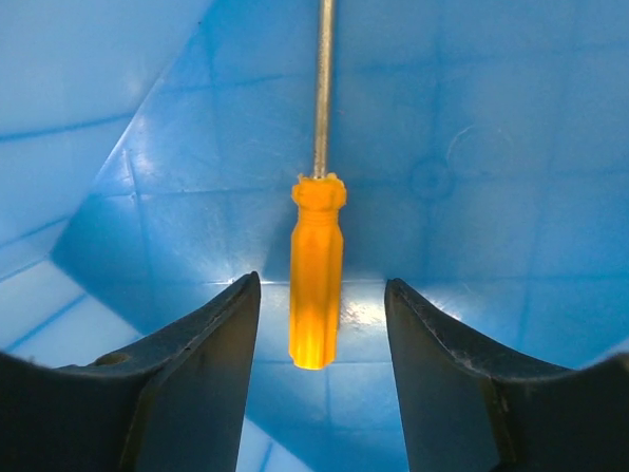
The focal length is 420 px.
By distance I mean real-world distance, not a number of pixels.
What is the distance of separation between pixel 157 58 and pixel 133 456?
0.112 metres

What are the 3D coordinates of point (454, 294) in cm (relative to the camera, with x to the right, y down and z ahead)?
(5.0, 2.1, 14.8)

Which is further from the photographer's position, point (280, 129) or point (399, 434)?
point (399, 434)

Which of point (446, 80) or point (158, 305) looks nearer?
point (446, 80)

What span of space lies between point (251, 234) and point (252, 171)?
24 millimetres

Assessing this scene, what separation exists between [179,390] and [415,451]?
0.060 meters

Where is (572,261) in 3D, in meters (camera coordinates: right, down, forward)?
(0.086, 0.008, 0.135)

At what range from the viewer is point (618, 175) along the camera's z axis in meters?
0.124

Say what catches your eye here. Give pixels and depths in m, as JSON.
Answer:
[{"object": "screwdriver", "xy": [318, 272], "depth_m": 0.131}]

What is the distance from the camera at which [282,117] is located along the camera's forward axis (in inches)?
5.37

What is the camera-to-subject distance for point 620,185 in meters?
0.125

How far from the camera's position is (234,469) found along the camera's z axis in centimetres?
11.4

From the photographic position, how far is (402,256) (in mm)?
146

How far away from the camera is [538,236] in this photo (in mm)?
135

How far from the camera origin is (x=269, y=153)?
0.142m

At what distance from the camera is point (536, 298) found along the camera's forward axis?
14.2 centimetres

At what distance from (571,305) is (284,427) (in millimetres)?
129

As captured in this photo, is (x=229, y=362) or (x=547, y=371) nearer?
(x=547, y=371)
